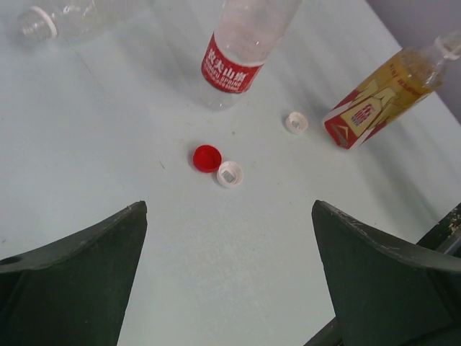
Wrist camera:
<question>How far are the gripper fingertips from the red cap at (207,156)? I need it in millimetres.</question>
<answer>It's 186 mm.</answer>
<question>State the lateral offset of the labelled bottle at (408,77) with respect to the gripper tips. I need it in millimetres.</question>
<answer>About 203 mm right.</answer>
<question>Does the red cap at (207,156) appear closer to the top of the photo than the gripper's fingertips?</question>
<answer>Yes.</answer>
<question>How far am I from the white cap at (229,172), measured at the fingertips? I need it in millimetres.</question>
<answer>190 mm from the fingertips.</answer>
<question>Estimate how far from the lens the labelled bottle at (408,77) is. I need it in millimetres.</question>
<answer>318 mm, roughly.</answer>
